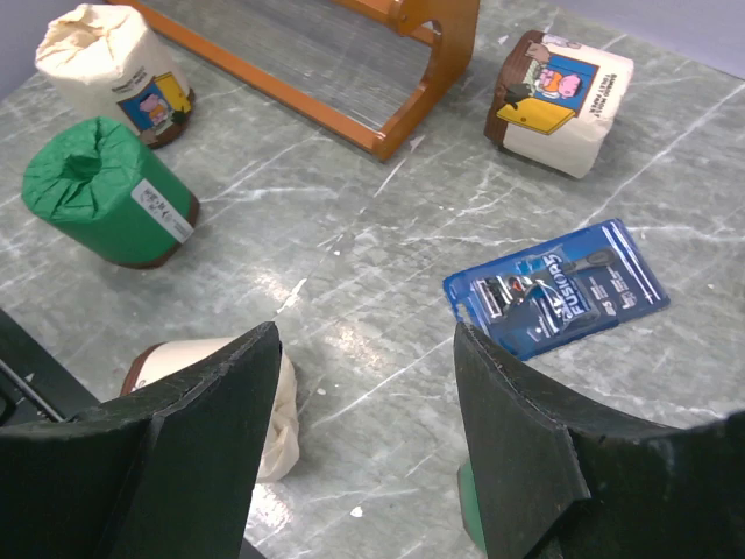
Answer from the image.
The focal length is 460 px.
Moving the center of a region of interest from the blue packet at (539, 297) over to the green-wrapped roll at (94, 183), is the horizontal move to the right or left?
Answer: left
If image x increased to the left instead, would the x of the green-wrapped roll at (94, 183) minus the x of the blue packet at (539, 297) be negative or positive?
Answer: positive
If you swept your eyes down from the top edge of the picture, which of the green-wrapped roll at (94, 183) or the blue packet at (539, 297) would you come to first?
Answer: the green-wrapped roll
